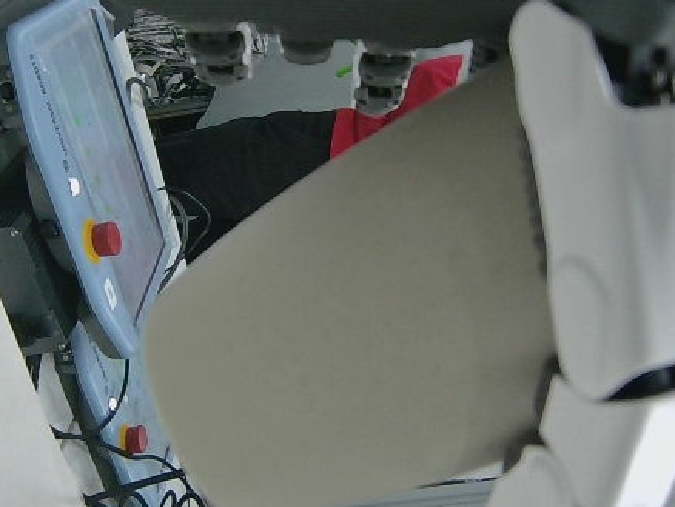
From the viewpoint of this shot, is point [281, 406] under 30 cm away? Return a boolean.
True
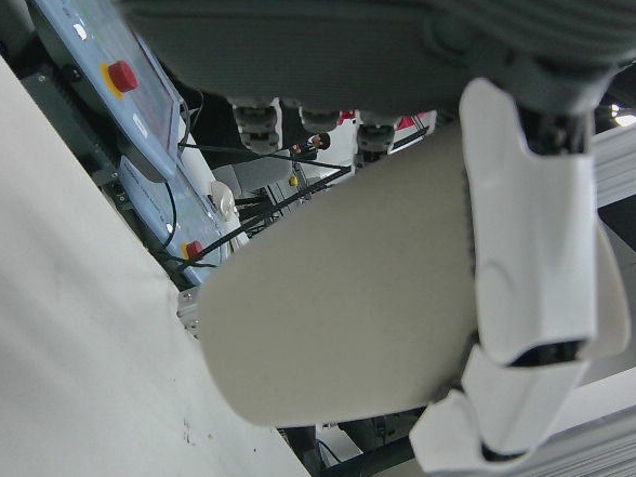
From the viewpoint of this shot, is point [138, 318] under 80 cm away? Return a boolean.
True
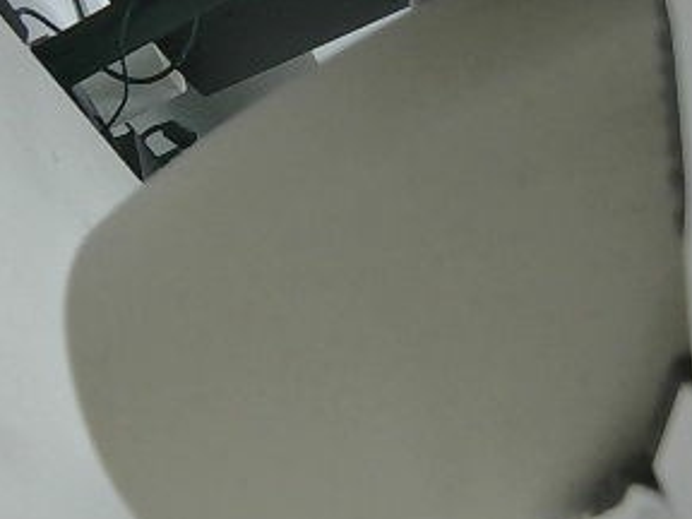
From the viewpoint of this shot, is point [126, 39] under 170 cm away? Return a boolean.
True
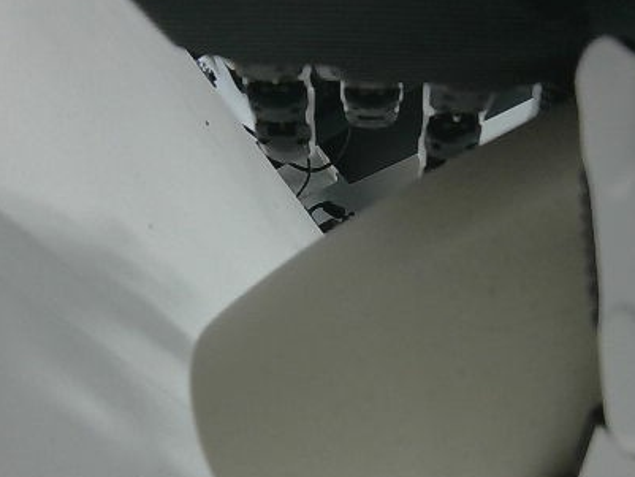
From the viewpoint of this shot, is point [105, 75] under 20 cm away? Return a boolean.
False
